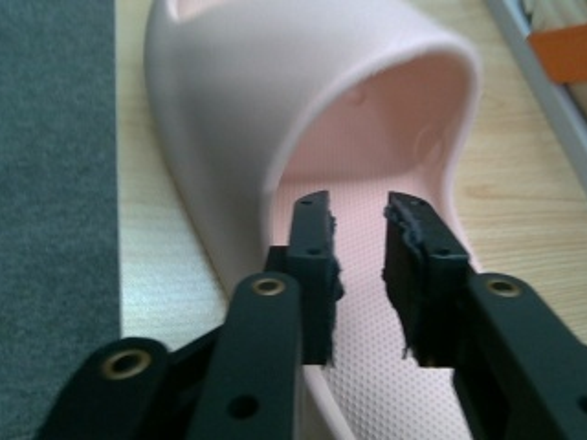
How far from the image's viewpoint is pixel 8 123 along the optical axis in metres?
0.835

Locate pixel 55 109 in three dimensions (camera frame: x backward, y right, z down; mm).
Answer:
(-868, -498, -234)

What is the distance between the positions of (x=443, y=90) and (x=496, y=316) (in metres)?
0.103

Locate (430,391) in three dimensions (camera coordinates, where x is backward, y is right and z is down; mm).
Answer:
(-155, 55, 68)

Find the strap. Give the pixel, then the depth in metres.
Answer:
[233, 110], 0.124 metres

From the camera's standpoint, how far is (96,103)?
35.16 inches

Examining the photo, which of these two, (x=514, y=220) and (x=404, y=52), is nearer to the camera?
(x=404, y=52)

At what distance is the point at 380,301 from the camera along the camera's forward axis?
165 mm

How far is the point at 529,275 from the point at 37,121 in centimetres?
94.9

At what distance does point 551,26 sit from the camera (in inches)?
9.24

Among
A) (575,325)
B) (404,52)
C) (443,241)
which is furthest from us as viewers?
(575,325)

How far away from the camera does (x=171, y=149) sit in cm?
15.6

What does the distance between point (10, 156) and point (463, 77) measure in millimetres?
918

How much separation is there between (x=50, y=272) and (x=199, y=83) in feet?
2.447

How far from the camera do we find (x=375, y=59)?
106mm

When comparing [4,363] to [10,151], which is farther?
[10,151]

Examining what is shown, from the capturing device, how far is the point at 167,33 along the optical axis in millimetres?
154

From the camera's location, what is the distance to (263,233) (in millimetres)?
106
